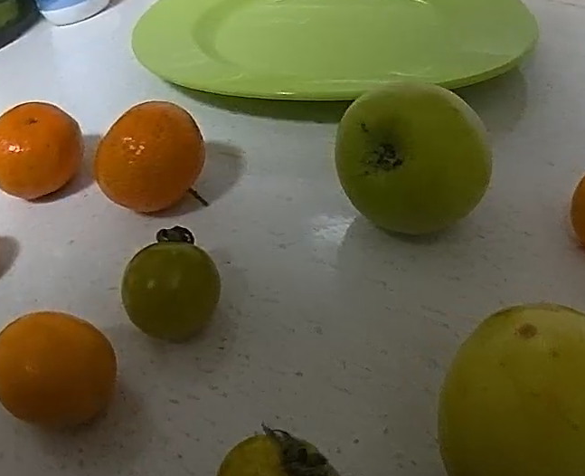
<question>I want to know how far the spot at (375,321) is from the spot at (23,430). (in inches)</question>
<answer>I'd say 4.3 in.</answer>
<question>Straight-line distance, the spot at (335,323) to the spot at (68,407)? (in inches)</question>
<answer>Approximately 3.1 in.</answer>
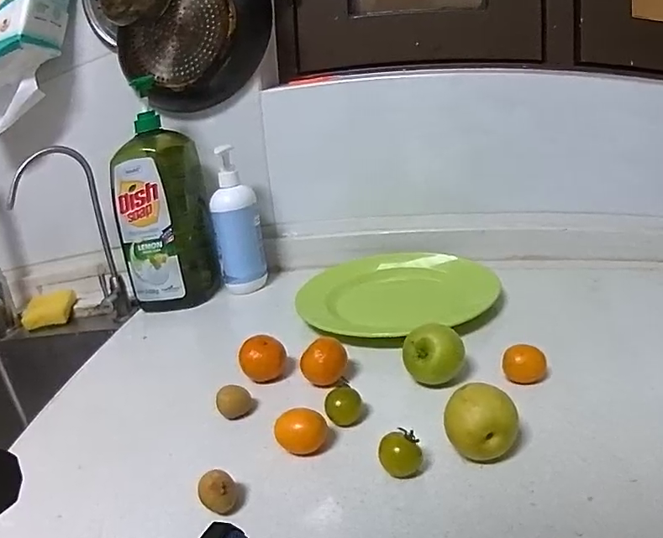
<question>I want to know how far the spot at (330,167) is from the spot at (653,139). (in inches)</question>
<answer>I'd say 16.7 in.</answer>
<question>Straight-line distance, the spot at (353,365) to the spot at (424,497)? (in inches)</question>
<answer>Approximately 7.0 in.</answer>
